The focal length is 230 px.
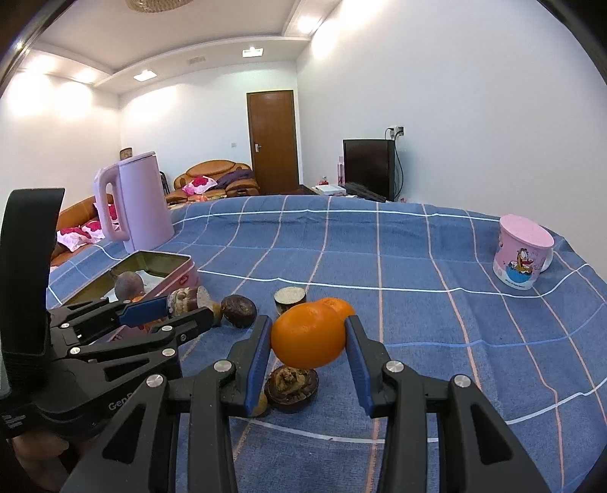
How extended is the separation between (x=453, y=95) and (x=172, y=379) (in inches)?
58.34

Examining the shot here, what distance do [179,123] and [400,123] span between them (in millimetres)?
3790

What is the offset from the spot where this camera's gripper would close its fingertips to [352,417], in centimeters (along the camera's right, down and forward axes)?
(3.2, 7.4, 0.7)

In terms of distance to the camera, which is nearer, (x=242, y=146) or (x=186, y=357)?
(x=186, y=357)

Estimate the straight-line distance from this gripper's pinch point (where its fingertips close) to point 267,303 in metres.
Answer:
0.138

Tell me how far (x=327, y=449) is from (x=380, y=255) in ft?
0.938

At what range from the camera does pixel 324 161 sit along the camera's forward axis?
2985 mm

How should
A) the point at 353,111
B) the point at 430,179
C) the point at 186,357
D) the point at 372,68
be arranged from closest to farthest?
the point at 186,357, the point at 430,179, the point at 372,68, the point at 353,111

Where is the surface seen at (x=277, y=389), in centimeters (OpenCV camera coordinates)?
(-2.0, 9.0, 14.4)

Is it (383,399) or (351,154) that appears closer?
(383,399)

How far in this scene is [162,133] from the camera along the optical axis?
3.180m

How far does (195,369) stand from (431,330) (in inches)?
8.88

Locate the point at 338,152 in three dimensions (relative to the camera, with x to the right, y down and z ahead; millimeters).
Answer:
(380, -1275, 2506)

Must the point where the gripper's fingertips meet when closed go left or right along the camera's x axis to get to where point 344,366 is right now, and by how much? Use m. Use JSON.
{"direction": "right", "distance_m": 0.031}

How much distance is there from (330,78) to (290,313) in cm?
305.7

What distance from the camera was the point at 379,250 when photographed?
35.7cm

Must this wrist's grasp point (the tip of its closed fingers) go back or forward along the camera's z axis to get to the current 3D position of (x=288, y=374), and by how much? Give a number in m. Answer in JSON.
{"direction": "forward", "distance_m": 0.020}

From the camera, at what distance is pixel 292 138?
12.886ft

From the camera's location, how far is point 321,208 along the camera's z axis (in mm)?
414

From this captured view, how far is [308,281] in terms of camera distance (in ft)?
0.966

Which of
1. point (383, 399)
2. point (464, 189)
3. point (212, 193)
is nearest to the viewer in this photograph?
point (383, 399)

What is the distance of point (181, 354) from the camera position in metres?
0.191

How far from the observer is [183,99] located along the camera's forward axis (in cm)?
302.2

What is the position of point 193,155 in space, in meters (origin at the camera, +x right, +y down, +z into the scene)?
(-2.027, -1.908, 3.540)

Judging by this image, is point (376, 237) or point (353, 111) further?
point (353, 111)

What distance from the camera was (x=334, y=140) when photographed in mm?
2542

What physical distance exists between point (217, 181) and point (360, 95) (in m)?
2.380
